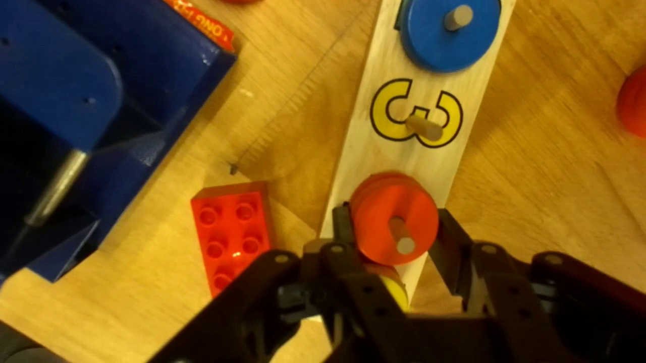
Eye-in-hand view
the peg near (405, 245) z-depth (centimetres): 14.7
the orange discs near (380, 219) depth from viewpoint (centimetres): 15.6
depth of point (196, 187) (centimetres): 18.1
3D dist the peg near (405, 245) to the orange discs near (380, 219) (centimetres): 1.6
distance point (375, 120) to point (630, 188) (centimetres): 13.7
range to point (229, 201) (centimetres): 16.2
